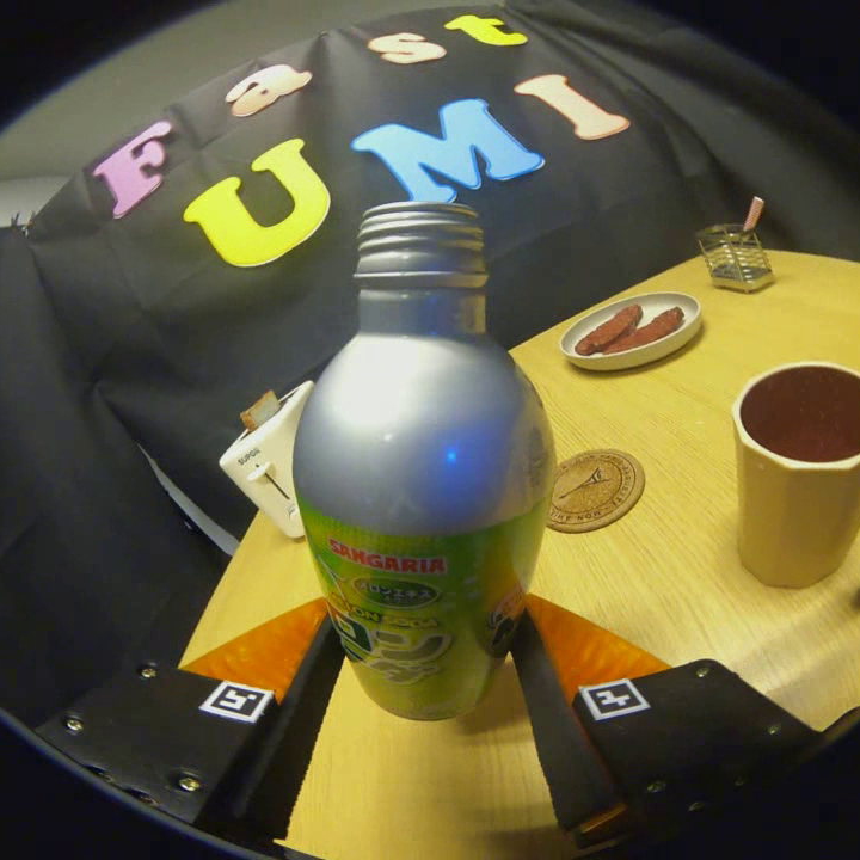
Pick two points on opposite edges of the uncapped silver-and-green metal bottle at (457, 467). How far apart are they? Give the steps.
Actual span ≈ 5.9 cm
Edge pixels: (298, 428), (551, 491)
Apparent span = √((551 - 298)² + (491 - 428)²) = 261 px
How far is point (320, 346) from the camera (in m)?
0.708
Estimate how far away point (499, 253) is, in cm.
65.0
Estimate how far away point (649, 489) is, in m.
0.260
